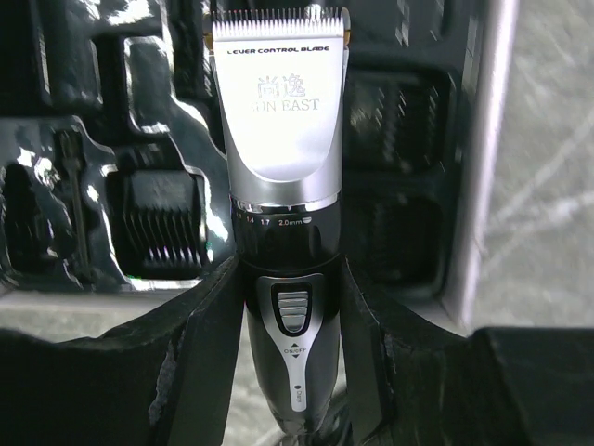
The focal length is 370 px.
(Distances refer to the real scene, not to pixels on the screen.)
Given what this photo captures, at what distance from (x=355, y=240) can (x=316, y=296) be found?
0.096 m

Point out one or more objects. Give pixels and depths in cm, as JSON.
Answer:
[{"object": "comb", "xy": [159, 223], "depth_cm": 19.8}]

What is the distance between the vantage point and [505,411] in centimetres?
3.0

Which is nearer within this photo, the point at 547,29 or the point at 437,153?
the point at 437,153

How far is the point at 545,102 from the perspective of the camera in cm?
21.9

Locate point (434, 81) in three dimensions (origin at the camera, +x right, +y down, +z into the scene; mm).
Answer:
(61, -65, 169)

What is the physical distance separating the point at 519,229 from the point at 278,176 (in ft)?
0.650

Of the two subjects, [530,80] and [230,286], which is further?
[530,80]

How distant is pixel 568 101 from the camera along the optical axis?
218 mm

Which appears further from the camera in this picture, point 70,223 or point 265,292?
point 70,223

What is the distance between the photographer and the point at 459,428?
0.028 meters

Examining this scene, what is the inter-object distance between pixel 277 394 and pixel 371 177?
0.108m

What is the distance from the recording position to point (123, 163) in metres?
0.191

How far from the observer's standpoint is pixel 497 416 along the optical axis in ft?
0.095

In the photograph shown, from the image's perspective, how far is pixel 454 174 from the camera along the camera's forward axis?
17.6 cm

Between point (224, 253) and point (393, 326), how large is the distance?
0.438 ft

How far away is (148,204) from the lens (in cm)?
19.7

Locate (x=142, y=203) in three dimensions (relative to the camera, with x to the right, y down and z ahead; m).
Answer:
(-0.088, -0.010, 0.197)
